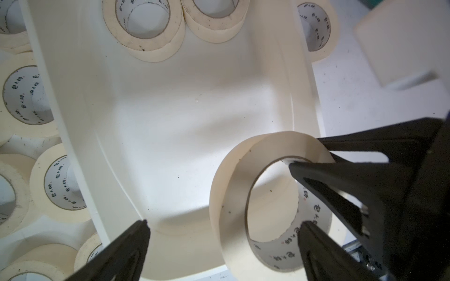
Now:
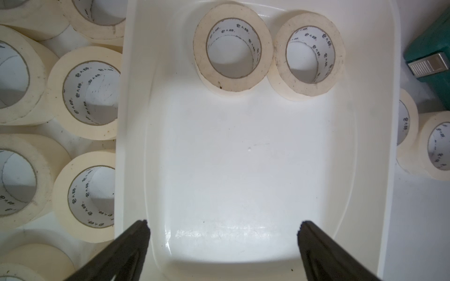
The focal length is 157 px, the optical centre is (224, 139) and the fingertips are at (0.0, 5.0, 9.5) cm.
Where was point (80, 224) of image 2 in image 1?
[66, 210]
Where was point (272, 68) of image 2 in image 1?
[186, 17]
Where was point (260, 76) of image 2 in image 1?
[175, 27]
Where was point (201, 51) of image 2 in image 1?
[114, 24]
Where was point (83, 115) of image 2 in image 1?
[34, 121]
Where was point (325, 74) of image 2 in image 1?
[236, 4]
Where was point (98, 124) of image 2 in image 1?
[48, 122]
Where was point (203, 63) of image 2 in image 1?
[120, 34]
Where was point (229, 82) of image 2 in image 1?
[150, 42]
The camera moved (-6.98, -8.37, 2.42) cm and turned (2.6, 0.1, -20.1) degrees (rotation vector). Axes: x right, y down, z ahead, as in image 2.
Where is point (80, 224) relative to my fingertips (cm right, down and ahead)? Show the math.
In image 1: (66, 210)
Lens distortion: small
With the camera's turn undone = (66, 210) rotated by (-2.6, -0.1, 20.1) degrees = (47, 159)
Parallax in y = 159 - 224 = -65 px
Pixels from centre = 159 - 139 = 20 px
Depth = (focal length × move down - pixels from centre × move ahead) / parallax = (157 × (-8.37) - 20 × 2.42) / (-65) = (-1314.09 - 48.4) / (-65) = -1362.49 / (-65) = 21.0 cm
Right of the camera ≈ -19.2 cm
Down from the camera ≈ 10.7 cm
Offset = (right, down, depth) - fingertips = (-19.2, 10.7, 21.0) - (0.0, 5.0, 9.5) = (-19.2, 5.7, 11.5) cm
Between the fingers? no
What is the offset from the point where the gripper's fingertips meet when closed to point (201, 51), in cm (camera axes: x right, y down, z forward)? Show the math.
In image 1: (114, 24)
Lens distortion: small
With the camera's turn undone = (114, 24) rotated by (-2.6, -0.1, 20.1) degrees = (161, 5)
Parallax in y = 5 - 51 = -46 px
Pixels from centre = 5 - 139 = -134 px
Depth = (focal length × move down - pixels from centre × move ahead) / parallax = (157 × (-8.37) - (-134) × 2.42) / (-46) = (-1314.09 - (-324.28)) / (-46) = -989.81 / (-46) = 21.5 cm
Right of the camera ≈ -3.1 cm
Down from the camera ≈ -11.3 cm
Offset = (right, down, depth) - fingertips = (-3.1, -11.3, 21.5) - (0.0, 5.0, 9.5) = (-3.1, -16.3, 12.0) cm
Between the fingers? no
